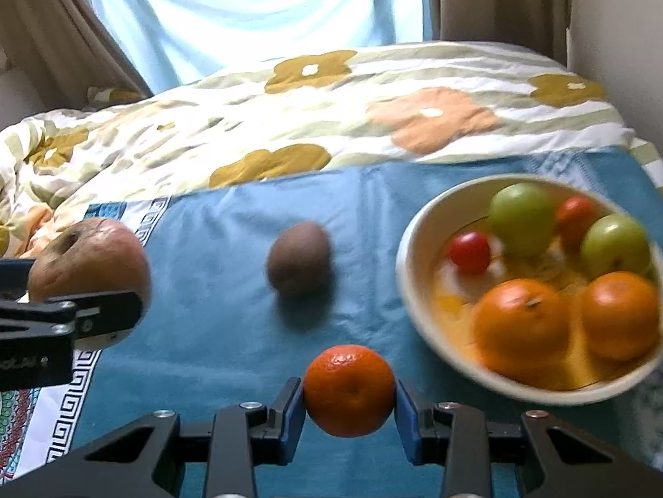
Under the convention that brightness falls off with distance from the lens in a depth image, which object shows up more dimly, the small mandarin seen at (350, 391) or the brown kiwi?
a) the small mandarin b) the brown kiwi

b) the brown kiwi

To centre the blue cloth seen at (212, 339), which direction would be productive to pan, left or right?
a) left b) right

a) left

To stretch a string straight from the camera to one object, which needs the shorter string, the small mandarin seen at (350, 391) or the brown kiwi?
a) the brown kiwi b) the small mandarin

b) the small mandarin

